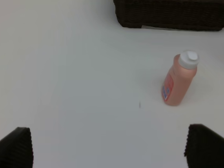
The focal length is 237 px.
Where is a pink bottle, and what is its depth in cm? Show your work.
Location: (179, 82)
Edges: (168, 72), (191, 82)
Size in pixels = sqrt((191 - 168)^2 + (82 - 72)^2) = 25 px
Real size: about 3.9 cm
Distance from the camera = focal length * real size / size in pixels = 237 * 3.9 / 25 = 37.0 cm
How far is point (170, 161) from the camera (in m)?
0.35
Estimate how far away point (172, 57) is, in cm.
48.3
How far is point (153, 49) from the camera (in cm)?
49.5
